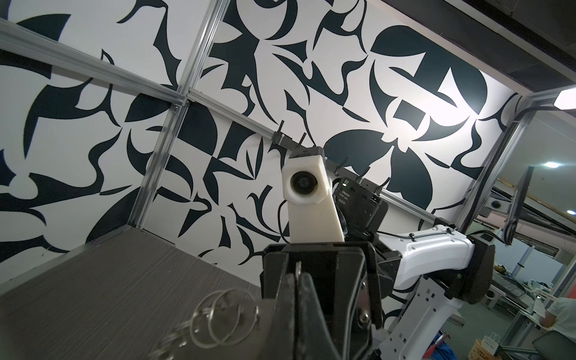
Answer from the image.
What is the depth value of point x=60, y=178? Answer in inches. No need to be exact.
16 inches
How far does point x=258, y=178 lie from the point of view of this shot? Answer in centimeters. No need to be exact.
70 centimeters
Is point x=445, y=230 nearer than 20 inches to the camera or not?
Yep
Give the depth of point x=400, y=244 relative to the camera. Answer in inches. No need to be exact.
12 inches
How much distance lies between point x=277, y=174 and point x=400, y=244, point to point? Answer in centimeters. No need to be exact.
46 centimeters
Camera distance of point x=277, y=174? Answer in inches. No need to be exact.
27 inches
